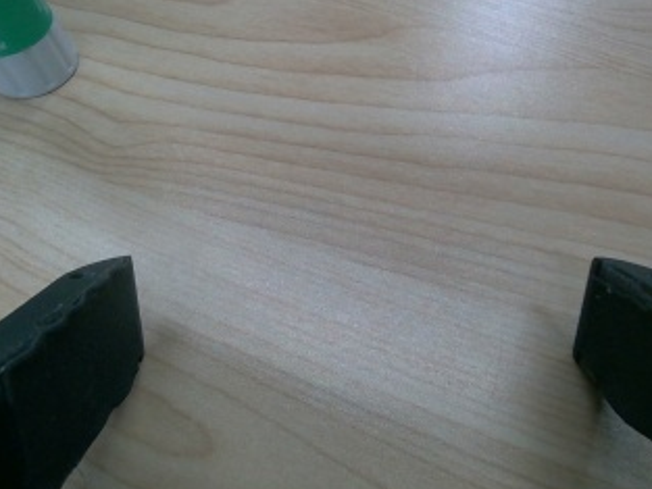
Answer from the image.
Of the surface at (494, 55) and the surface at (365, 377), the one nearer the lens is the surface at (365, 377).
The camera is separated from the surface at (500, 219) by 11 cm.
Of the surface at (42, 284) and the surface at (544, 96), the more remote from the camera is the surface at (544, 96).
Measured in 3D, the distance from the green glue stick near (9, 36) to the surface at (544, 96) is 15 cm.
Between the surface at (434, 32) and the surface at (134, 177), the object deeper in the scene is the surface at (434, 32).
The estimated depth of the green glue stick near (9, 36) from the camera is 11 cm.
